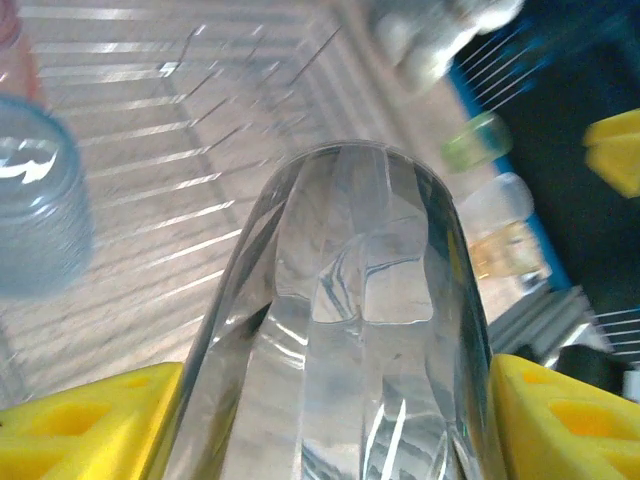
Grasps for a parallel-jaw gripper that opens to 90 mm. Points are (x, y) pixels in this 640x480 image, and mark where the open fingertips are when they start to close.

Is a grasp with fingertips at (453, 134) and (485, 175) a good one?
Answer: No

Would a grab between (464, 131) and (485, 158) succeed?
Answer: No

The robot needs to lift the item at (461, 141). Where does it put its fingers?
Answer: [[464, 118], [491, 167]]

